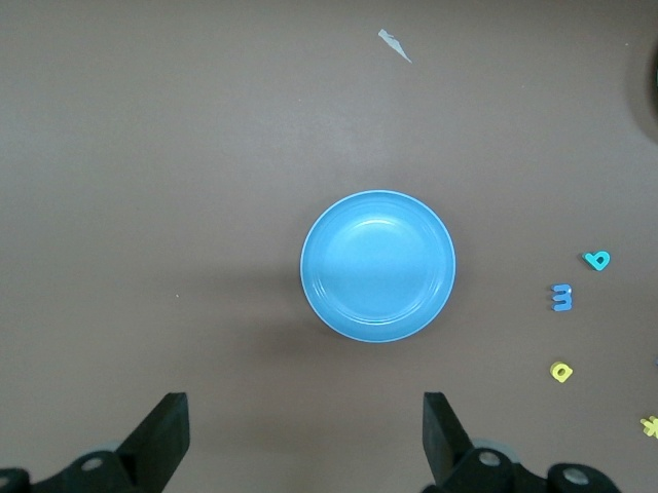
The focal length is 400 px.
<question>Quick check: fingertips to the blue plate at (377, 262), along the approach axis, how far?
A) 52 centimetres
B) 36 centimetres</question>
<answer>B)</answer>
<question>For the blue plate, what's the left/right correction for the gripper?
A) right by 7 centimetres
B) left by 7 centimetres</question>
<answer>A)</answer>
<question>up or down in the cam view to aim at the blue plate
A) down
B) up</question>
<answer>B)</answer>
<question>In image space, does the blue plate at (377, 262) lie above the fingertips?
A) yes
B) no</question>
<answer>A)</answer>
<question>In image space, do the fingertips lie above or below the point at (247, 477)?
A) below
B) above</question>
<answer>B)</answer>
